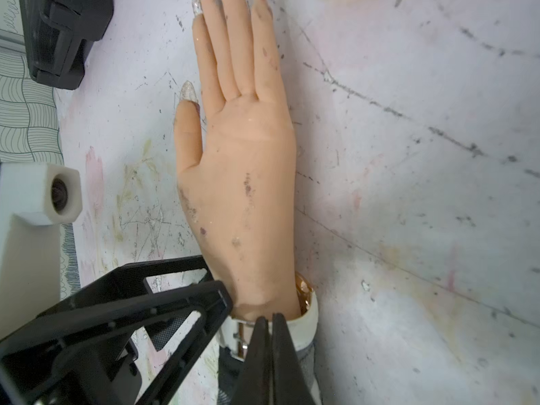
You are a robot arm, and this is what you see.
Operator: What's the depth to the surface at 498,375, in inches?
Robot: The depth is 3.5 in.
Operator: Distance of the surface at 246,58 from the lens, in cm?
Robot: The depth is 12.0 cm.
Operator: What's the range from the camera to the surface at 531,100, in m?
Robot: 0.077 m.
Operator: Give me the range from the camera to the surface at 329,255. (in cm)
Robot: 12.8 cm or so.
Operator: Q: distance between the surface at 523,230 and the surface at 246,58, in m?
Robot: Looks like 0.134 m.
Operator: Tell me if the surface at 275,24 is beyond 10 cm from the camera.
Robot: Yep
